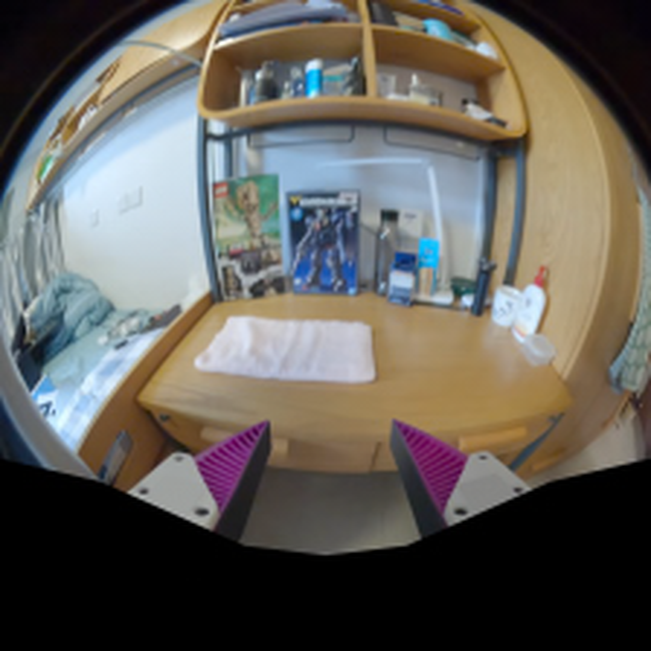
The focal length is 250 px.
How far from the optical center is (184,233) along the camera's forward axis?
86.2cm

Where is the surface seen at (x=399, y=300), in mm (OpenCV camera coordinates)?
(206, -67, 694)

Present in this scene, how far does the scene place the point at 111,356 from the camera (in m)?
0.564

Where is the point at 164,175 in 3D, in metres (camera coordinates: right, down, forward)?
(-0.658, -0.605, 0.733)

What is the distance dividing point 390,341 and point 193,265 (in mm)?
836

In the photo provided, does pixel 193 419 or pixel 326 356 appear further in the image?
pixel 326 356

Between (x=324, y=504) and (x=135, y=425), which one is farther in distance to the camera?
(x=324, y=504)

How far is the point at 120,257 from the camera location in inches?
36.43

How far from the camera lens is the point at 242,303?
728 mm

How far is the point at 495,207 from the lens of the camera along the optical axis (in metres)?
0.651

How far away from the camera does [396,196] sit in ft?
2.416

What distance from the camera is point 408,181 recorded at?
706 millimetres

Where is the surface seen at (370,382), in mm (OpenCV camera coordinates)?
(79, 102, 441)

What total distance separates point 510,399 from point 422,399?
18.5 cm

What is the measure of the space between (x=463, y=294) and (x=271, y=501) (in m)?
1.101

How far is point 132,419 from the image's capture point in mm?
372

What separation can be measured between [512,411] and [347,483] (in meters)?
0.871

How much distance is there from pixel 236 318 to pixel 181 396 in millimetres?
268

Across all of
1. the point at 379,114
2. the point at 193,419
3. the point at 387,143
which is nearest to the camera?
the point at 193,419

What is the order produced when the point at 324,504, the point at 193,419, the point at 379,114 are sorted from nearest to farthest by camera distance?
the point at 193,419
the point at 379,114
the point at 324,504

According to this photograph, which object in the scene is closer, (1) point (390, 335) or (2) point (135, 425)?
(2) point (135, 425)

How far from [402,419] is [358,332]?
23.8cm

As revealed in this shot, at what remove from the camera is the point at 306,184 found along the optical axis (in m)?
0.747
